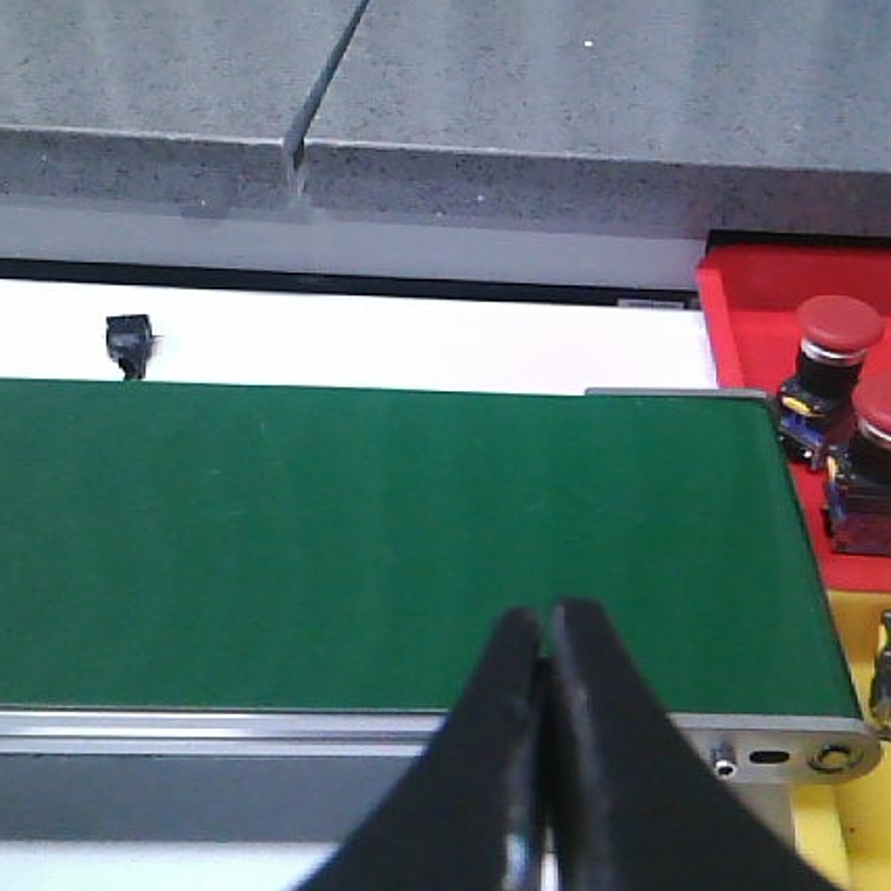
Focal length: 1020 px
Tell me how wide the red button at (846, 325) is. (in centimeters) That'd be about 3.5 cm.
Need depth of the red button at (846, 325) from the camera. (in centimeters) Looks like 44.6 cm.
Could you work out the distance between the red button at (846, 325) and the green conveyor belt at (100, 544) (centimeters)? Somewhere around 30.8 cm.
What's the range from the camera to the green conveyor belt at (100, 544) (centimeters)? Roughly 34.1 cm.
